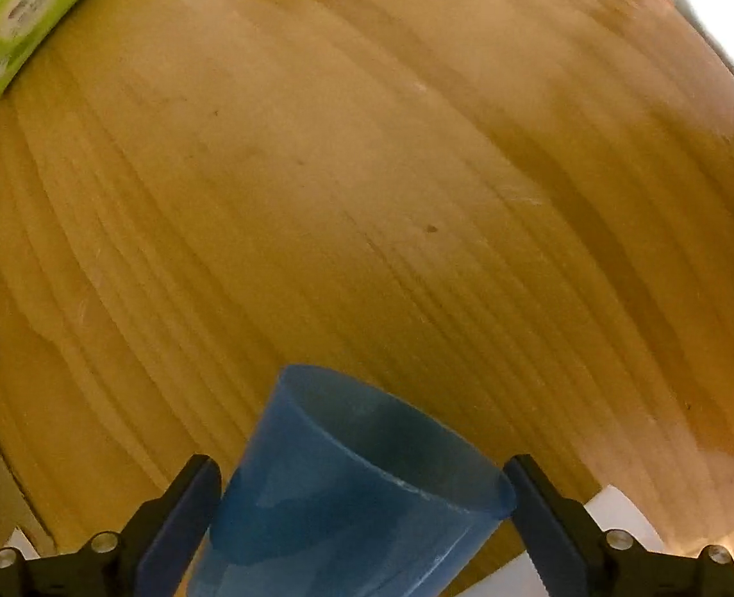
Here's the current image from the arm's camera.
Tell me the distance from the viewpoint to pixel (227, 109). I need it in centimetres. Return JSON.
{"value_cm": 15.0}
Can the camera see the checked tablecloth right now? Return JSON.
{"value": false}
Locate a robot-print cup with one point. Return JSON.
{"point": null}
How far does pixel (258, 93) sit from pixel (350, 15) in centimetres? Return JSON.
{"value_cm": 5.8}
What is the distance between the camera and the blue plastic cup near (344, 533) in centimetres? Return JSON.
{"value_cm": 7.3}
